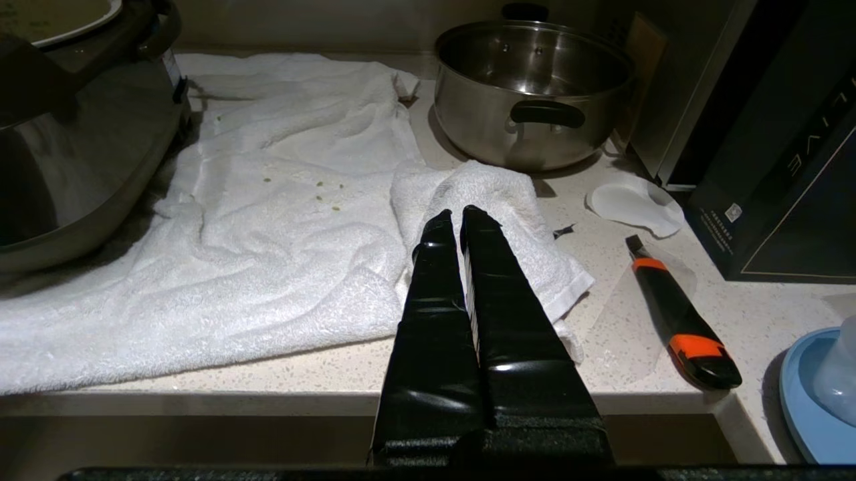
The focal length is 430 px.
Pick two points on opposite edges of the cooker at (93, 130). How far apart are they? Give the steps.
Physical size ≈ 19.6 cm
Edge pixels: (93, 31), (93, 248)
Apparent size = 248 − 31 = 217 px
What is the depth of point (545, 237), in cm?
40.3
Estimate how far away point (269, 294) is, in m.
0.38
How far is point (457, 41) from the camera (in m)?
0.60
